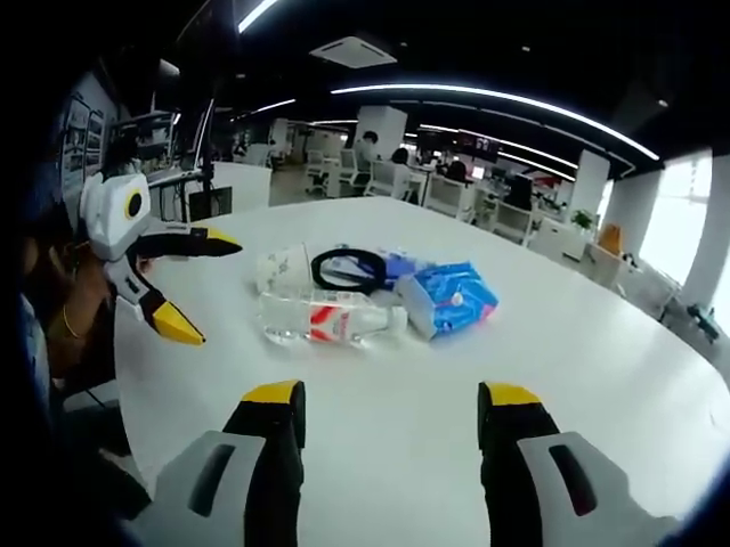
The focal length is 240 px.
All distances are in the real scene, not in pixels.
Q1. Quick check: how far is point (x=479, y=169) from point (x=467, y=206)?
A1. 0.99 metres

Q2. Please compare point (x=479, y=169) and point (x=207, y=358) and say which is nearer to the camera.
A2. Point (x=207, y=358)

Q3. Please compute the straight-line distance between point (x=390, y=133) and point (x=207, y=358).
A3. 5.86 metres

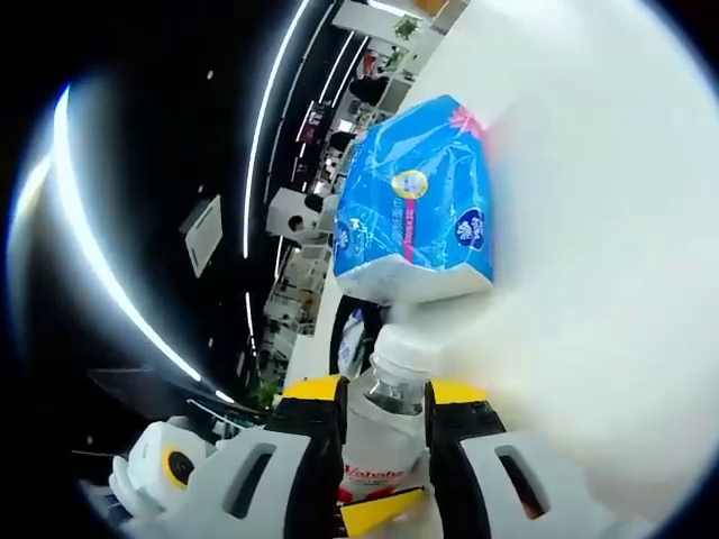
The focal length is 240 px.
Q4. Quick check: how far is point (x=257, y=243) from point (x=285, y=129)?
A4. 2.79 metres

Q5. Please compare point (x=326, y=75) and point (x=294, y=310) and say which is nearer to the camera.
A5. Point (x=326, y=75)

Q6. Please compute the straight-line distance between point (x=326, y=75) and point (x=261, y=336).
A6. 6.56 metres

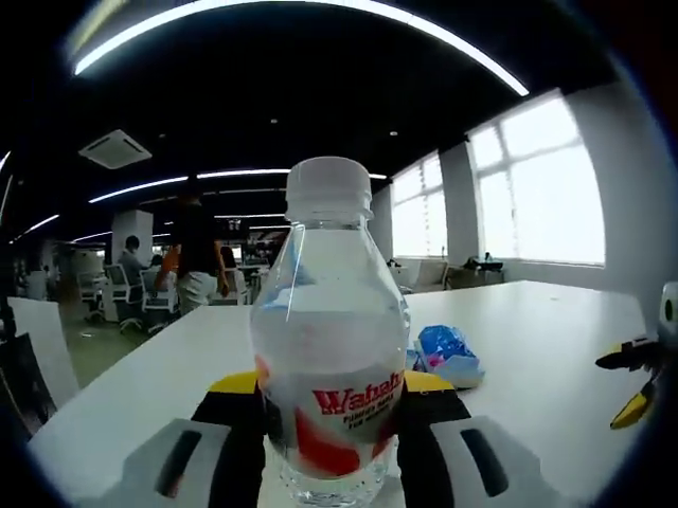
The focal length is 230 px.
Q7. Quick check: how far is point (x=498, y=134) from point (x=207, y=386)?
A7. 3.53 metres

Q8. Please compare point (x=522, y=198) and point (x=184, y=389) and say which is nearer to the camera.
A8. Point (x=184, y=389)

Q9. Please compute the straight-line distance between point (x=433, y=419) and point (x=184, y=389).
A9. 0.39 metres

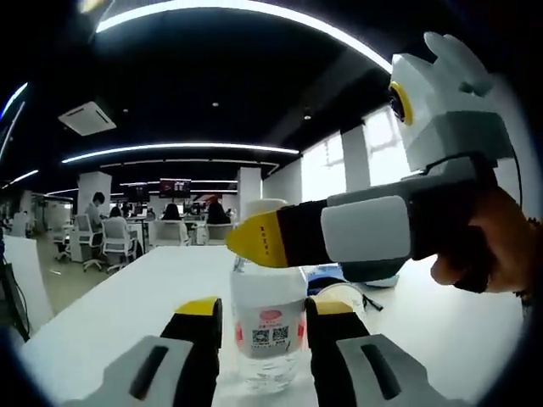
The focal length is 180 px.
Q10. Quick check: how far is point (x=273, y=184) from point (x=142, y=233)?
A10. 4.44 metres

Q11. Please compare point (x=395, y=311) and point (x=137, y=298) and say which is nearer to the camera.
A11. Point (x=395, y=311)

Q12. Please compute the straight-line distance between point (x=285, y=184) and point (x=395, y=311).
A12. 5.79 metres

